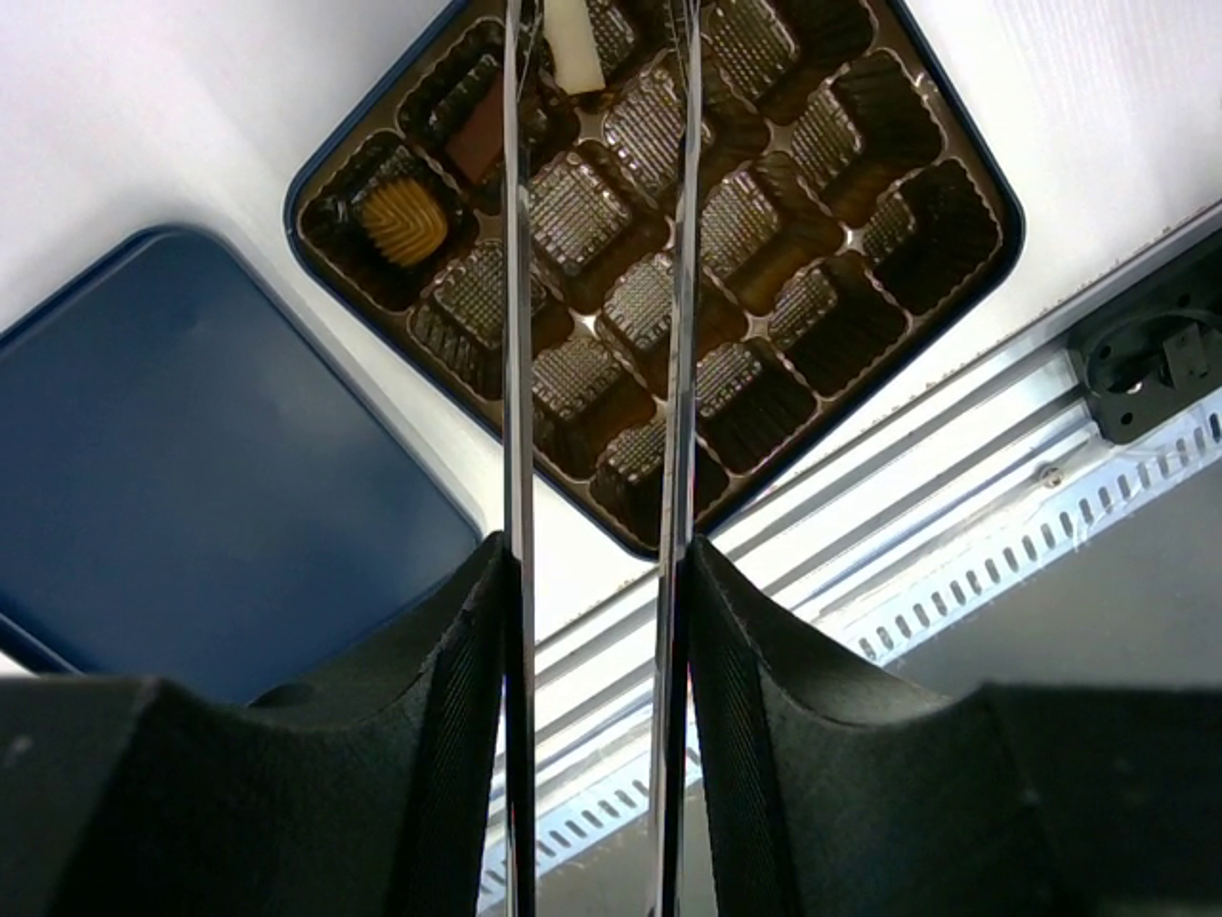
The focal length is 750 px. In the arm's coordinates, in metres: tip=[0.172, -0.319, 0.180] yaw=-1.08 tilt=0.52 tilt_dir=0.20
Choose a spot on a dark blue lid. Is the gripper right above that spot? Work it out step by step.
Dark blue lid: pixel (214, 516)
Where the gripper would land: (532, 361)
Error right in the image: about -0.132 m
Error up in the image: about -0.063 m
Image right, in the arm's axes = (cos(yaw), sin(yaw)) = (cos(-1.08), sin(-1.08)) = (0.471, -0.882)
Image up, in the arm's axes = (-sin(yaw), cos(yaw)) = (0.882, 0.471)
Move = error right * image right + error up * image up = -0.132 * (0.471, -0.882) + (-0.063) * (0.882, 0.471) = (-0.118, 0.087) m
Goal = tip + move = (0.172, -0.319) + (-0.118, 0.087) = (0.054, -0.232) m
Length of the move = sqrt((-0.118)^2 + 0.087^2) = 0.147 m
Lined up (within 0.02 m)? 0.147 >= 0.02, so no
